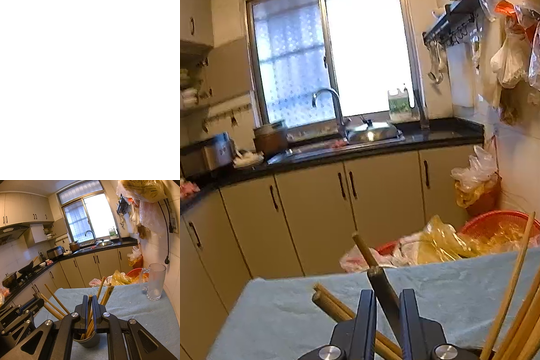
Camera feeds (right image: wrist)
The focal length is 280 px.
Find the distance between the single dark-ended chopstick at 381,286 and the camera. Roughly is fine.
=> Close to 12 cm.
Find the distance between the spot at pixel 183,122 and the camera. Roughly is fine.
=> Close to 177 cm.
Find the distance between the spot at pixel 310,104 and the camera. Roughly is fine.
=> Close to 190 cm.
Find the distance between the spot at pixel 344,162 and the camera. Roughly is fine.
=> Close to 132 cm.
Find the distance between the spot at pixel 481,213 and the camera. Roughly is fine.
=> Close to 116 cm.
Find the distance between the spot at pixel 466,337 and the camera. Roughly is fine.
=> Close to 30 cm.
